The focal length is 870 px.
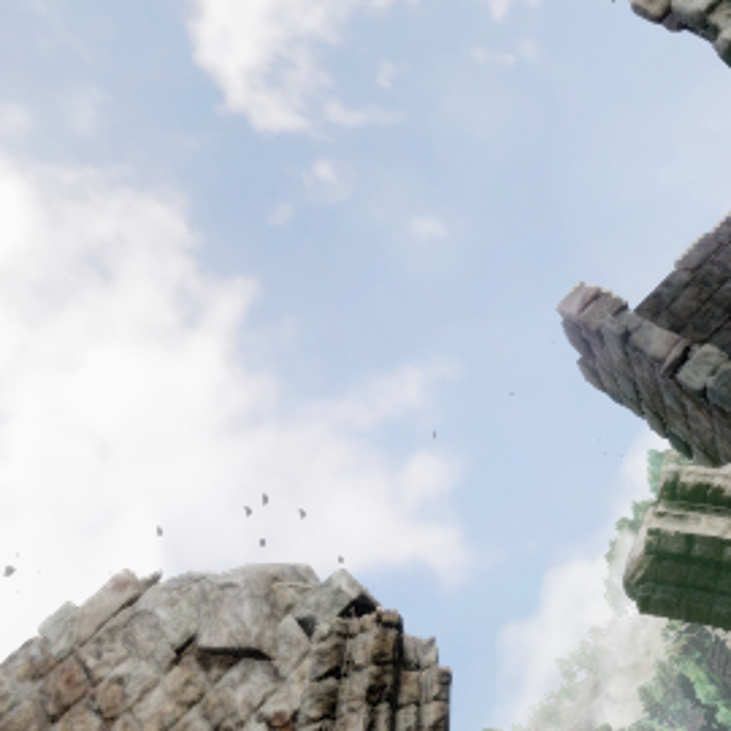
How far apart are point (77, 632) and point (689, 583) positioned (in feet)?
12.6

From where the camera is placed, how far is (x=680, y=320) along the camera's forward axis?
11.9 metres

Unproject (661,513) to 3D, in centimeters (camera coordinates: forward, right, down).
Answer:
(495, 171, 81)

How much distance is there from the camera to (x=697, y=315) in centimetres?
1183

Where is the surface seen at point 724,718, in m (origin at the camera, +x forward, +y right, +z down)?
(49.59, 20.24, 19.16)

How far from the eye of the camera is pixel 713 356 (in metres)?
9.39

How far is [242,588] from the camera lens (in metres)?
5.87

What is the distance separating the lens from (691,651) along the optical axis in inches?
2087

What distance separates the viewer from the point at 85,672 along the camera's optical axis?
6162mm

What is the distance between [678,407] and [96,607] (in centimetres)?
689

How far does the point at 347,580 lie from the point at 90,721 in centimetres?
168

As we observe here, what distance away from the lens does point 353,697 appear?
5202 millimetres

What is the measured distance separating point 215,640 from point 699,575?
2896 mm

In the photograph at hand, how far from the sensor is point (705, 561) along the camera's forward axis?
4.91 meters

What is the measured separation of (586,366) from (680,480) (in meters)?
7.34

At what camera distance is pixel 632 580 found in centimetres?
514

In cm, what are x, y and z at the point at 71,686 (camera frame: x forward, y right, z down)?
(615, -169, 185)
